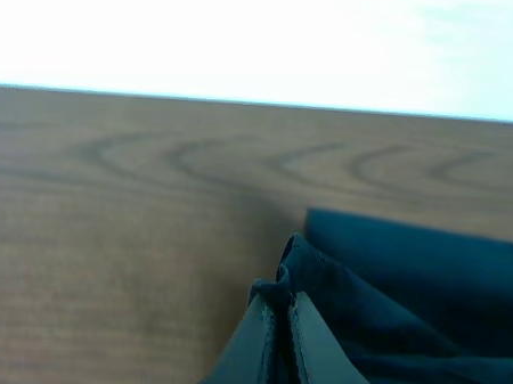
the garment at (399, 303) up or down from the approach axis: Down
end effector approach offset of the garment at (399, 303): 7.0 in
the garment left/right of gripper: Right
